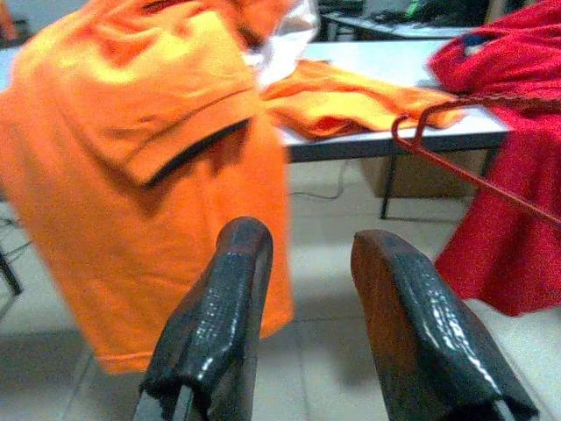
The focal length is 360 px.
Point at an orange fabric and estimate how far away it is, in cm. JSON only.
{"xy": [124, 83], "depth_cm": 23.6}
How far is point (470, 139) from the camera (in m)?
0.373
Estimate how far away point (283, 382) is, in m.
0.882
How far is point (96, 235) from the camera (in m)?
0.292
